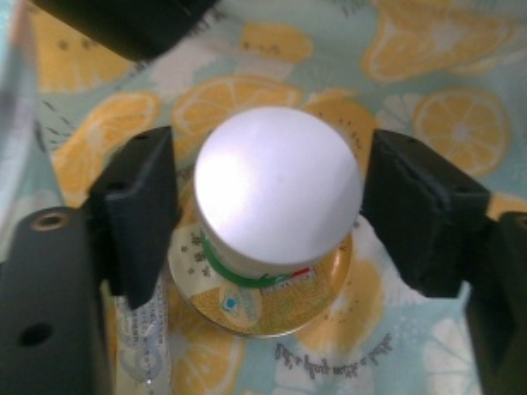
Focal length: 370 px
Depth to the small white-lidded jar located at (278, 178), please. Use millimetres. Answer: About 89 mm from the camera.
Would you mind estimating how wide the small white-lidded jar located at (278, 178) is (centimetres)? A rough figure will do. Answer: I'd say 4 cm.
